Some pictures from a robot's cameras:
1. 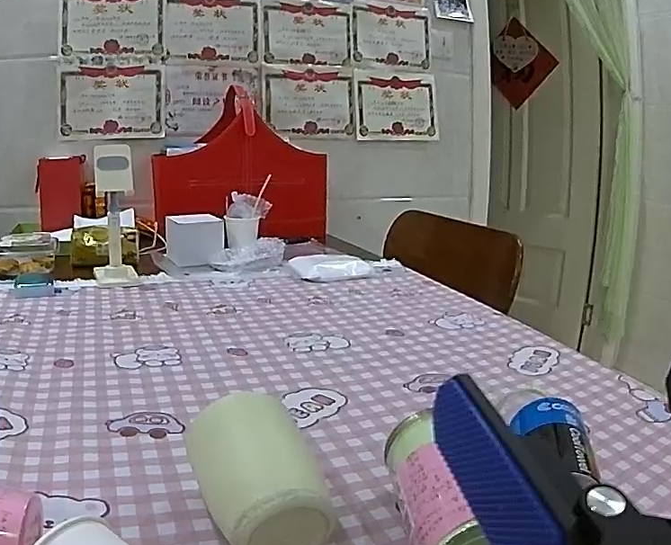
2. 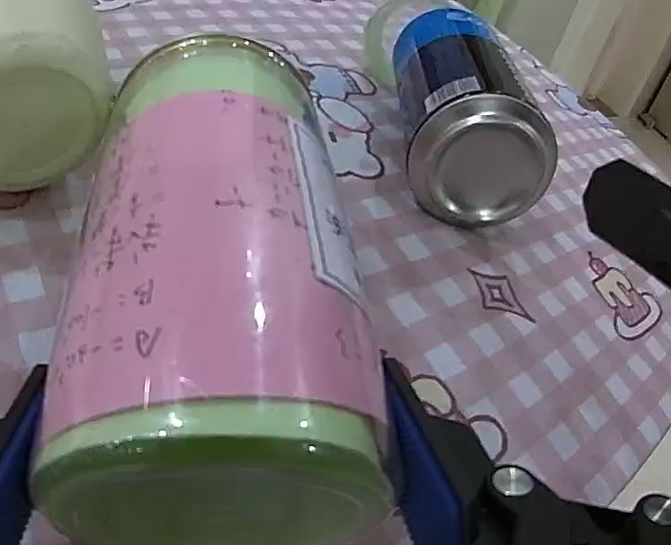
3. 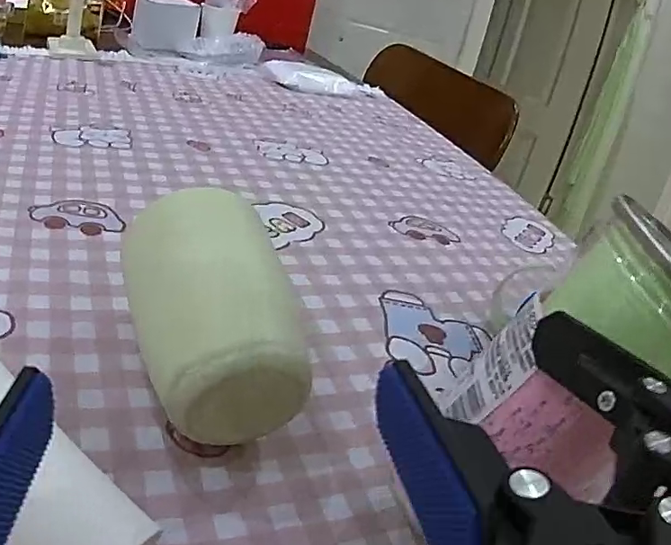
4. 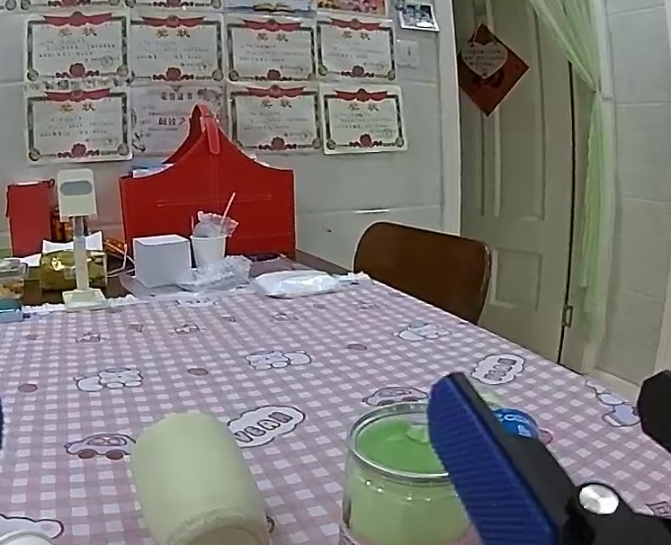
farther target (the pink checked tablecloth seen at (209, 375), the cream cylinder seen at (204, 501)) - the pink checked tablecloth
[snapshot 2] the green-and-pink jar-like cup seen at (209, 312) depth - 8 cm
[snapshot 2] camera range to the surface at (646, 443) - 19 cm
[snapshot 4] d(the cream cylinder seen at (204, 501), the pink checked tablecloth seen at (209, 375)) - 34 cm
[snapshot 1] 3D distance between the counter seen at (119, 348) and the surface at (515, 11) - 240 cm
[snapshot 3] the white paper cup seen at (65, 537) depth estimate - 13 cm
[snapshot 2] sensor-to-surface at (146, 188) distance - 11 cm
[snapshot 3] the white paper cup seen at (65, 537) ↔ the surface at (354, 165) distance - 52 cm
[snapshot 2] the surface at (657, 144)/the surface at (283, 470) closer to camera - the surface at (283, 470)
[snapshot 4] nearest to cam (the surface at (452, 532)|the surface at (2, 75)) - the surface at (452, 532)
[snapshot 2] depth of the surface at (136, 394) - 7 cm
